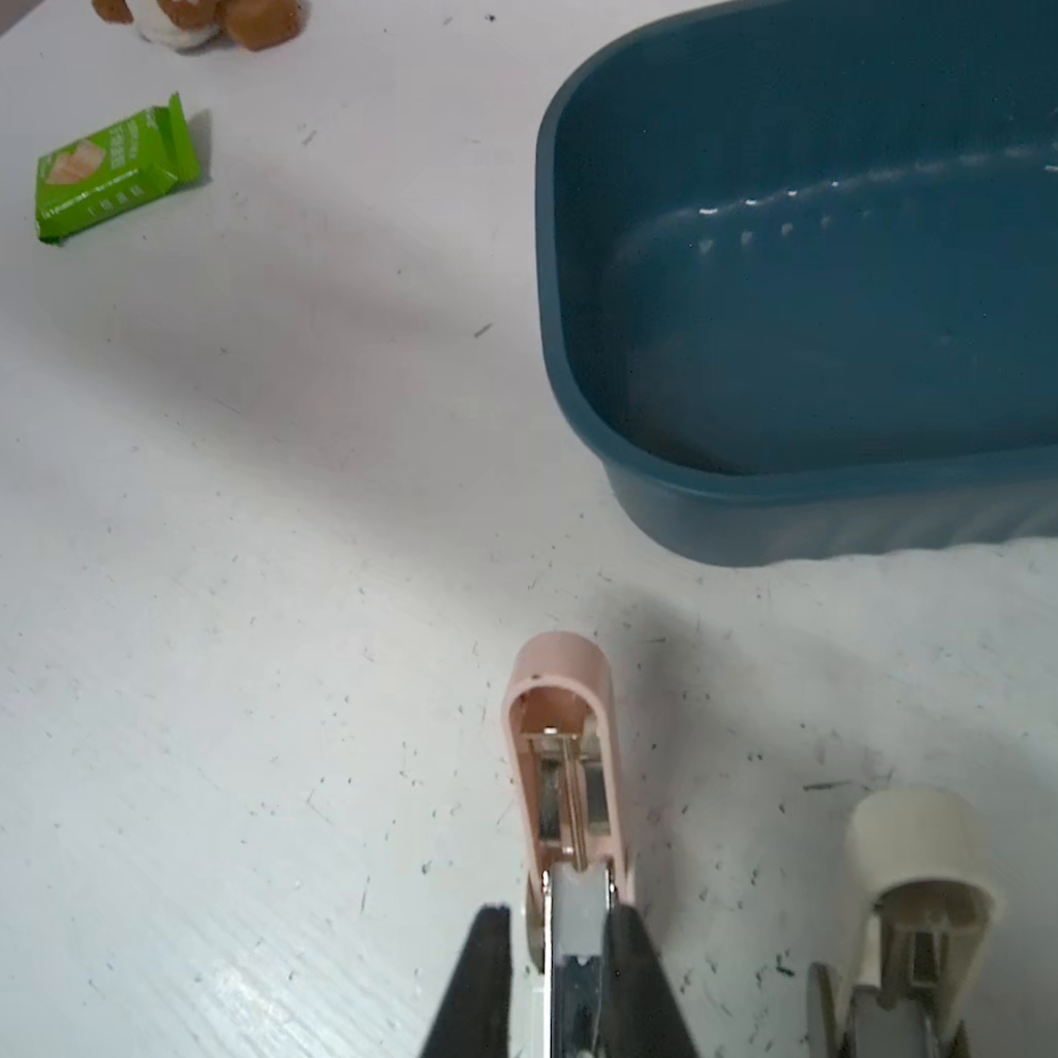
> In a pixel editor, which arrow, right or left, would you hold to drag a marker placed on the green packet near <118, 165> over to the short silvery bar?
right
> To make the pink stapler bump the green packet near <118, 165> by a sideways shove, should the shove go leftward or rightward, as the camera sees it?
leftward
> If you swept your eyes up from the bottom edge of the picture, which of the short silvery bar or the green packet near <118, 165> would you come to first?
the short silvery bar
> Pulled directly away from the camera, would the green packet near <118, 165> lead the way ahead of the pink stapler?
yes
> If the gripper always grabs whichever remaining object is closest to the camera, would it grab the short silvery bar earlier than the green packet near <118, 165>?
yes
